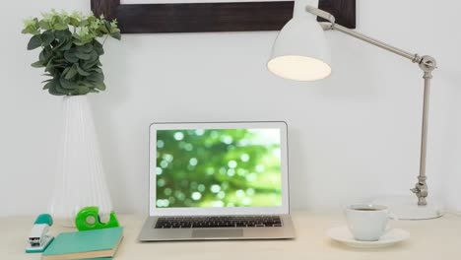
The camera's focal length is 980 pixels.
Would a ruler show the white coffee cup at [367, 221] as wider than 0.04 meters? Write 1 for yes and 0 for no.
1
Would you mind estimating how wide the notebook at [219, 181] is? [meters]
Just about 0.31 meters.
Using depth, how far is the white saucer at [381, 242] from the green tape dispenser at [94, 220]? [meters]
That's roughly 0.62 meters.
How far away from the viewer does the laptop keyboard at [218, 222] sit? [meters]
2.18 meters.
